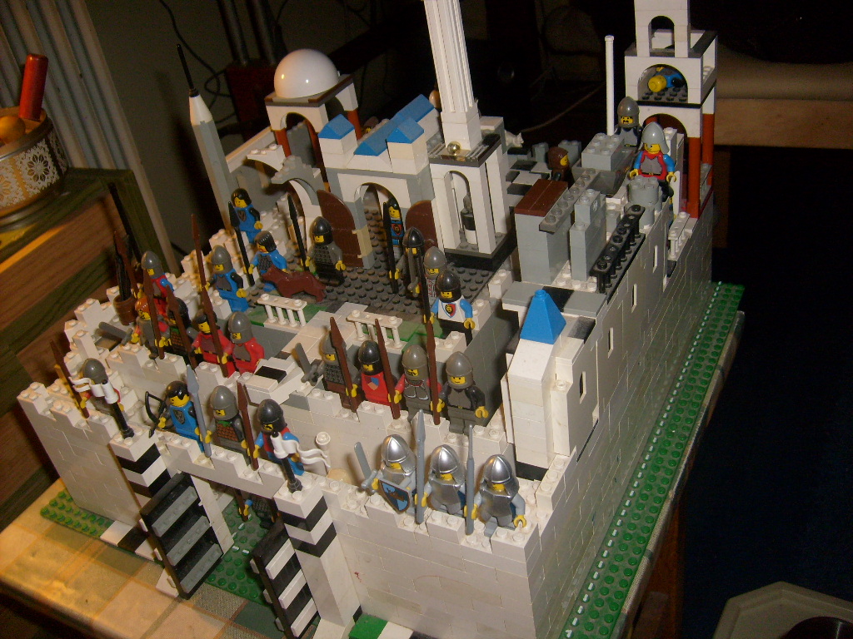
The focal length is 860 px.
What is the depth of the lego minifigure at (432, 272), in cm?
48.0
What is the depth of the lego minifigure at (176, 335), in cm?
51.0
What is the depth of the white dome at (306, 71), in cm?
63.1
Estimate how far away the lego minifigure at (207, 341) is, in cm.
50.0
